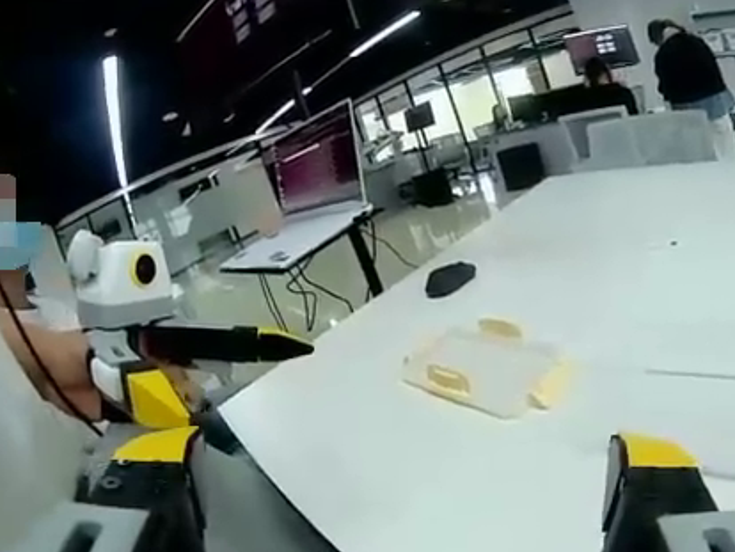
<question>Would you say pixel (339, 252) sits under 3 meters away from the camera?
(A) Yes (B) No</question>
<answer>B</answer>
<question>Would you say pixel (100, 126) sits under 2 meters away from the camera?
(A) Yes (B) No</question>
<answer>B</answer>
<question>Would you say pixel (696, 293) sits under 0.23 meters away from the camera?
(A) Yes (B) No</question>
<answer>B</answer>
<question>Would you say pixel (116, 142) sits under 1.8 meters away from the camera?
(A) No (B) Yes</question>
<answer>A</answer>
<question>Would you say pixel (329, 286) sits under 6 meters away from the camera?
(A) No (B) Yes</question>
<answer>B</answer>
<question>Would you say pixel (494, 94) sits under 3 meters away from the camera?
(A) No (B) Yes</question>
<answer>A</answer>
